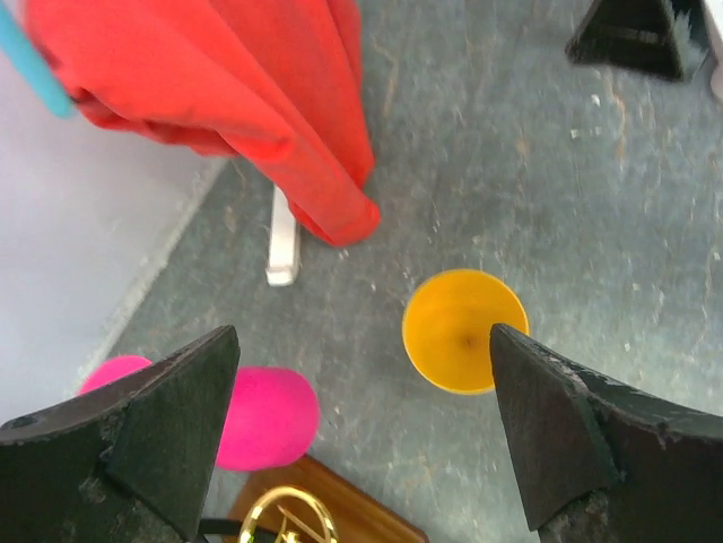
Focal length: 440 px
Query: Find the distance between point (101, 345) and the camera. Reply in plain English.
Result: 21.3 inches.
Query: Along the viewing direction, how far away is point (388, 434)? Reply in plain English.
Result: The depth is 17.7 inches.
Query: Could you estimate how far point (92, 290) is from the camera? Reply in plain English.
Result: It's 19.5 inches away.
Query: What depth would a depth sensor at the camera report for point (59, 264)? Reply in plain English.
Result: It's roughly 17.6 inches from the lens.
